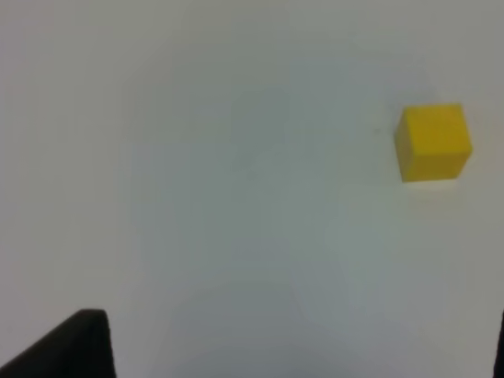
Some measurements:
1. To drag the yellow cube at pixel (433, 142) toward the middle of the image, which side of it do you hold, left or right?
Left.
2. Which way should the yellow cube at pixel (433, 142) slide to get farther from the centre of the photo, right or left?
Right.
